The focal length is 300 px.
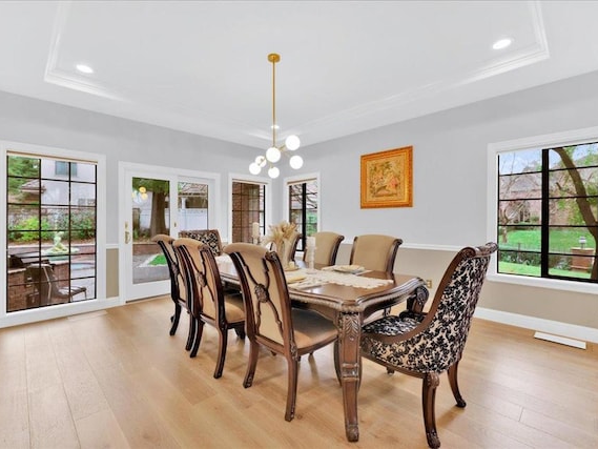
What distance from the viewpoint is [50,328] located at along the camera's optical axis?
328 cm

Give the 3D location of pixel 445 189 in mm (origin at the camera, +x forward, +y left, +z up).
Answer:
(3908, -1895, 449)

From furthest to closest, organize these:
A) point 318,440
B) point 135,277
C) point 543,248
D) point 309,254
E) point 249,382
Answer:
point 135,277
point 543,248
point 309,254
point 249,382
point 318,440

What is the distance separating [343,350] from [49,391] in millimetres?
2048

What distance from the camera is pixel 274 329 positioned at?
189 centimetres

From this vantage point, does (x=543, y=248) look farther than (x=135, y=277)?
No

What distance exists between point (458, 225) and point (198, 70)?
350 cm

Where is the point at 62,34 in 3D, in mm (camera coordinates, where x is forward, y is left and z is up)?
(2459, 1923, 1547)

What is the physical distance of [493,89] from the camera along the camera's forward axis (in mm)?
3303

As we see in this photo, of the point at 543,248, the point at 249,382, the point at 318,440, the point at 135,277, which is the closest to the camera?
the point at 318,440

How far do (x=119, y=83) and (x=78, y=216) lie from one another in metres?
1.77

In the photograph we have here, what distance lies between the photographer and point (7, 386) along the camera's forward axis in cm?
213

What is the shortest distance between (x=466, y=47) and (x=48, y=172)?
4.74m

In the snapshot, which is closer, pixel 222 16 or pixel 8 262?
pixel 222 16

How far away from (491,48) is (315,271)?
2522 millimetres

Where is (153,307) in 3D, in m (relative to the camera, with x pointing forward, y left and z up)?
(4.07, 1.95, -1.12)

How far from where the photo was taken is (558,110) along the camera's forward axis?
3.09 meters

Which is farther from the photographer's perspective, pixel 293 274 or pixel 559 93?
pixel 559 93

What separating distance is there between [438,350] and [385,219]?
311 centimetres

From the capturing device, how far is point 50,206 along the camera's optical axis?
12.1ft

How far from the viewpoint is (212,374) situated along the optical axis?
7.57 feet

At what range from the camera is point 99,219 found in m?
3.99

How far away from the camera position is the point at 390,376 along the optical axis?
2.29 m
